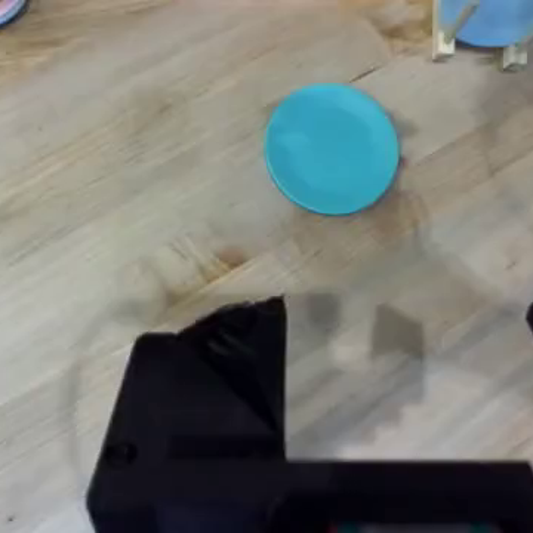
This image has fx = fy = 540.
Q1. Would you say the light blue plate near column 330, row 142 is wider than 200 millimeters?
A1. No.

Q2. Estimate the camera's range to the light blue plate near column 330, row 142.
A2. 460 millimeters.

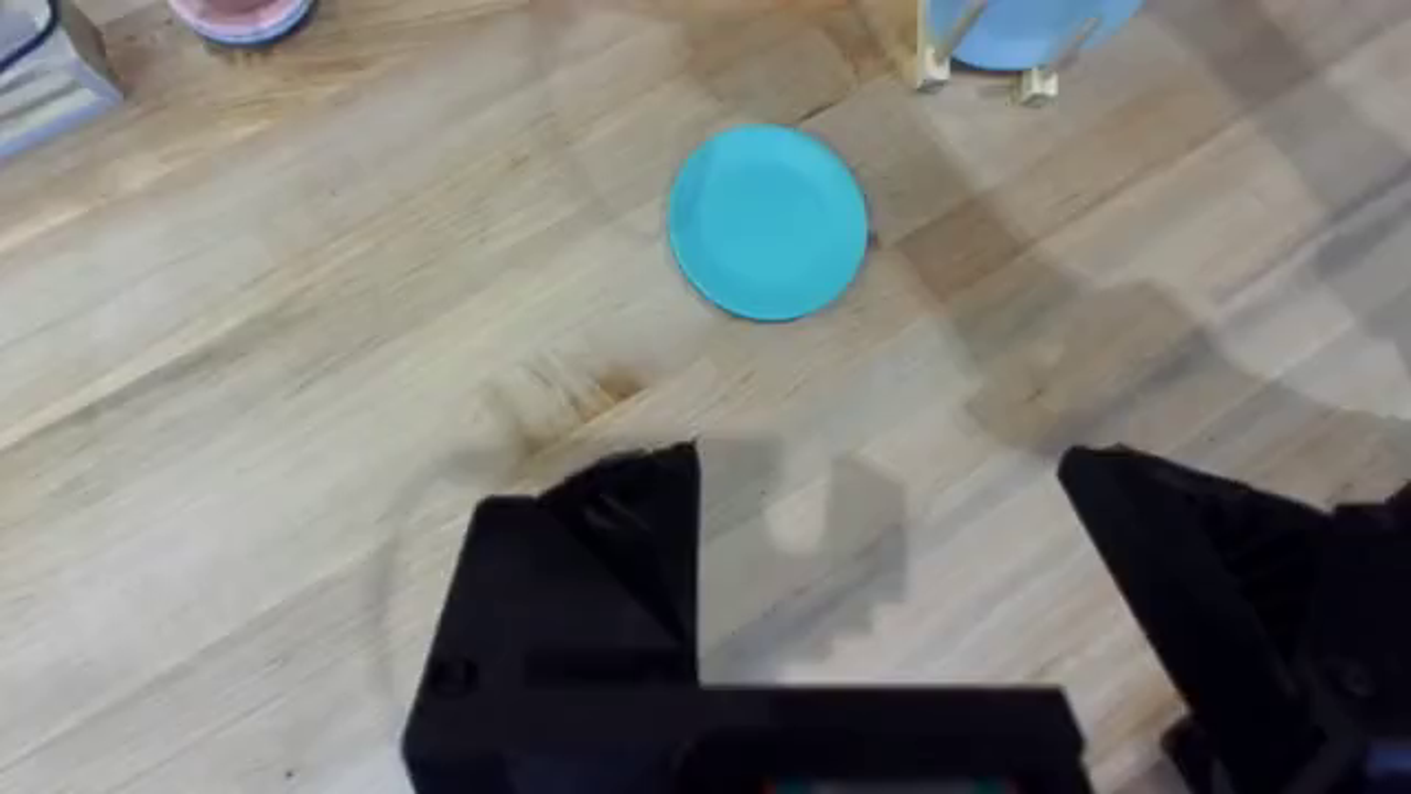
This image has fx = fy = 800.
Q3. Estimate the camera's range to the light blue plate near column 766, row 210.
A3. 460 millimeters.

